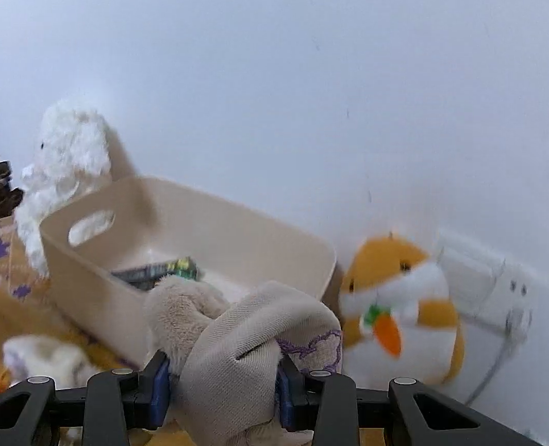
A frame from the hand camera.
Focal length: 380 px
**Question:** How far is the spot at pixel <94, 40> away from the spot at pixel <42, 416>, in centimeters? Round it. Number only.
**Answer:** 53

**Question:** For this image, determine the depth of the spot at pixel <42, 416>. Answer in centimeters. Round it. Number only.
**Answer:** 6

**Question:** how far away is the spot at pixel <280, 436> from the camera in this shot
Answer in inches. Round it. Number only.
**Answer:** 4

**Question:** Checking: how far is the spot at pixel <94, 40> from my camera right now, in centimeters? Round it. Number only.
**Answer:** 45

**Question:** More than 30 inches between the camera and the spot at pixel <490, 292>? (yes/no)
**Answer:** No.

